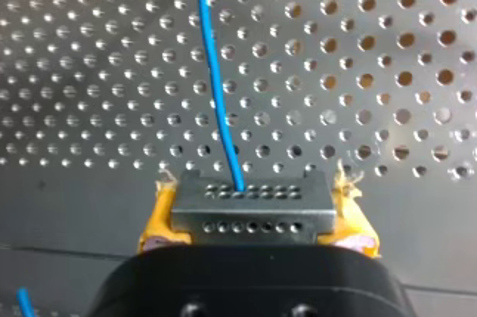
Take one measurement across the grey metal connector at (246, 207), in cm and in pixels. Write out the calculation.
Actual size: about 4.2 cm
Endpoints: (173, 207), (333, 207)
Apparent size = 333 - 173 = 160 px
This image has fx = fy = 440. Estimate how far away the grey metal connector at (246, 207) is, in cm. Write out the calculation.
Distance = focal length * actual size / apparent size = 440 * 4.2 / 160 = 11.6 cm
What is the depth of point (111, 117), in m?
0.328
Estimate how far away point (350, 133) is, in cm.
27.7
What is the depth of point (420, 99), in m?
0.259
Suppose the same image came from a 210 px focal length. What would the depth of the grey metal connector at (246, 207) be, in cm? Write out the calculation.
Distance = focal length * actual size / apparent size = 210 * 4.2 / 160 = 5.5 cm
